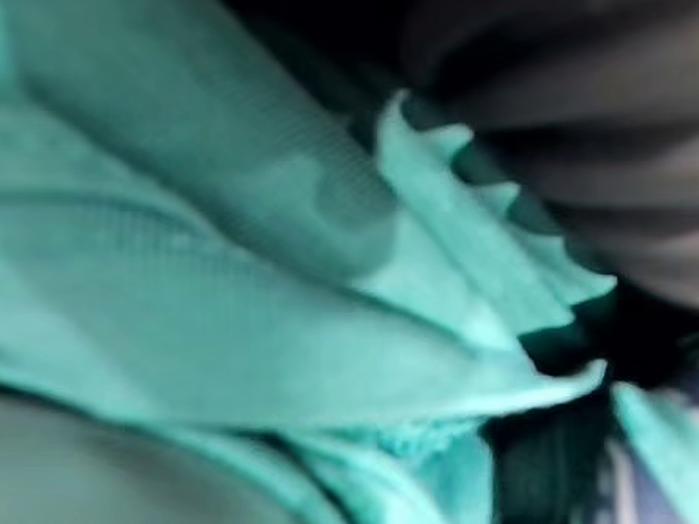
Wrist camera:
**Question:** Range to the point at (18, 7)?
(1) 69 mm
(2) 36 mm
**Answer:** 1

**Question:** Range to the green cloth at pixel (190, 224)?
(1) 71 mm
(2) 45 mm
**Answer:** 1

**Question:** Range to the point at (27, 10)?
(1) 32 mm
(2) 69 mm
**Answer:** 2

**Question:** Range to the point at (5, 43)?
(1) 69 mm
(2) 45 mm
**Answer:** 1

**Question:** Range to the point at (253, 262)?
(1) 40 mm
(2) 73 mm
(3) 238 mm
(4) 131 mm
**Answer:** 2

**Question:** Range to the point at (628, 213)?
(1) 157 mm
(2) 76 mm
**Answer:** 2

**Question:** I want to know how far the point at (243, 329) is from the camera.
(1) 143 mm
(2) 612 mm
(3) 69 mm
(4) 296 mm
**Answer:** 3

**Question:** Based on this photo, what's the distance between the green cloth at pixel (190, 224) and the point at (253, 262)?
**Answer:** 10 mm

